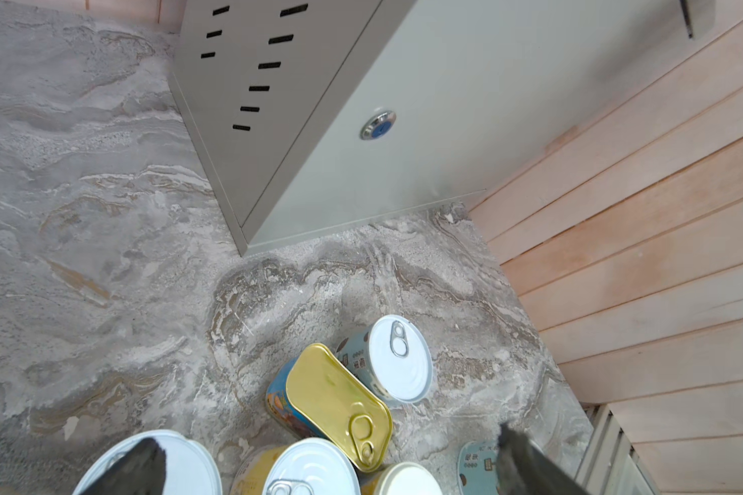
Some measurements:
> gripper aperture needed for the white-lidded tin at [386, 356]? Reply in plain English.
Around 8.0 cm, I'd say.
